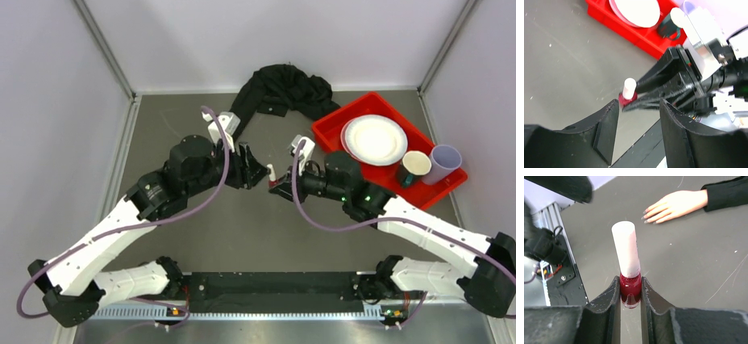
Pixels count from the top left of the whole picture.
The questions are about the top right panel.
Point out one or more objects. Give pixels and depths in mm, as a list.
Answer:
- bottle [628,95]: 199 mm

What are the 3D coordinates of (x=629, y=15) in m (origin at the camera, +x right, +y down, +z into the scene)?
(-0.030, -0.262, 0.522)

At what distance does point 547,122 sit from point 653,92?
0.321 meters

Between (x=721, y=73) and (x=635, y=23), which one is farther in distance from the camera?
(x=635, y=23)

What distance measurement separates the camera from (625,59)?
518 millimetres

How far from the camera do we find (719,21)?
603 millimetres

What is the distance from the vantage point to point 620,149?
43.2cm

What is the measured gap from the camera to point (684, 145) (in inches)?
2.44

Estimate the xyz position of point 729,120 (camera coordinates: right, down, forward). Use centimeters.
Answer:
(49.9, 19.8, 73.1)

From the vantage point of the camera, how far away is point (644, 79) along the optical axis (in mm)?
216

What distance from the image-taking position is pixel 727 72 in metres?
0.205

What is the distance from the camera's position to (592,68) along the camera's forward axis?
17.75 inches

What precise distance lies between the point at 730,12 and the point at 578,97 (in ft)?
2.217

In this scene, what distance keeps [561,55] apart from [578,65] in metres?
0.055

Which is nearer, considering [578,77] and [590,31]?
[578,77]

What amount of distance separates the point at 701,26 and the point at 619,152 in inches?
16.52

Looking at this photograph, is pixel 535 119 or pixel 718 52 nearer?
pixel 718 52

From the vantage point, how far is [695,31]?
0.132 meters
